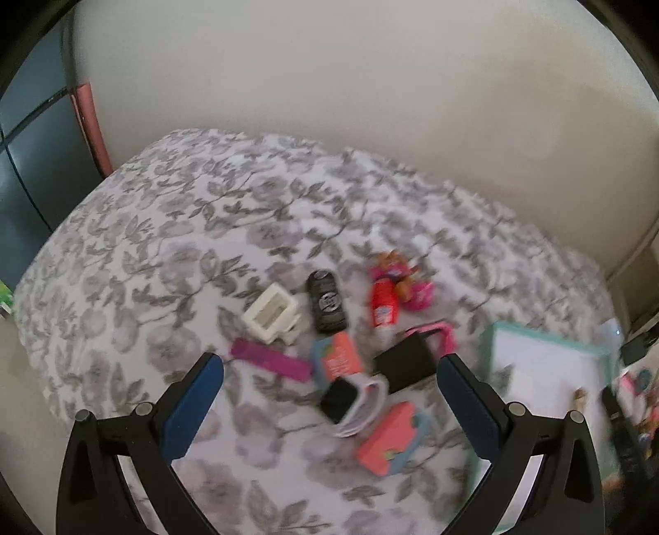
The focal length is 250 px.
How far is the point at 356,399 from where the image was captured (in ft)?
0.567

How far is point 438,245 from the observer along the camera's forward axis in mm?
322

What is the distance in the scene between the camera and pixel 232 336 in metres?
0.241

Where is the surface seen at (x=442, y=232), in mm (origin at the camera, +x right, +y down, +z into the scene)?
(167, -74, 339)

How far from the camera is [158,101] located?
1.770 ft

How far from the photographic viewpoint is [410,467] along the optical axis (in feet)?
0.579

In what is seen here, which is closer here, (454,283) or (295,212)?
(454,283)

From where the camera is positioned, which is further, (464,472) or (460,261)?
(460,261)

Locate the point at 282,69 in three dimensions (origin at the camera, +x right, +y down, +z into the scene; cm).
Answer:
(-10.1, -46.7, 39.9)

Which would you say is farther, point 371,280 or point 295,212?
point 295,212

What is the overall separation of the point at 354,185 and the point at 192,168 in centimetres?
33.0

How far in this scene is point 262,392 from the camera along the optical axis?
21.3cm

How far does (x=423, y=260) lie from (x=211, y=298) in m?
0.260

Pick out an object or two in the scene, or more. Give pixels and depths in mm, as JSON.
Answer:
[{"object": "black box", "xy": [408, 362], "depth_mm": 197}, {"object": "black tube", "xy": [325, 303], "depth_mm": 240}, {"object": "floral bedsheet", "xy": [165, 231], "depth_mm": 322}]

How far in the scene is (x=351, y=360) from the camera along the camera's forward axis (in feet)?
0.696

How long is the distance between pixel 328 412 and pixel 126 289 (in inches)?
11.76

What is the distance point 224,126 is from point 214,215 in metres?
0.418

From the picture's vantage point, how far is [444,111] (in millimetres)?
358
